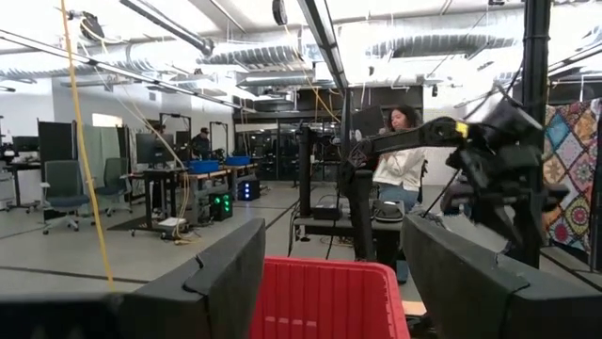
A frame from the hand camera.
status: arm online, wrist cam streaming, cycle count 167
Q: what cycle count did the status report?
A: The status reported a cycle count of 167.
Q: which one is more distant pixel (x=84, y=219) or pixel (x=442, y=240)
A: Pixel (x=84, y=219)
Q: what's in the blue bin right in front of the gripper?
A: That bin is red, not blue.
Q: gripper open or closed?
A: Open.
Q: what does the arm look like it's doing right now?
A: Possibly reaching toward or over a bin.
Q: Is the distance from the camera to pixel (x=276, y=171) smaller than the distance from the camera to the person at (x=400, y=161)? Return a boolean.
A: False
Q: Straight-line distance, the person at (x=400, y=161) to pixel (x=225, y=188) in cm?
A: 395 cm
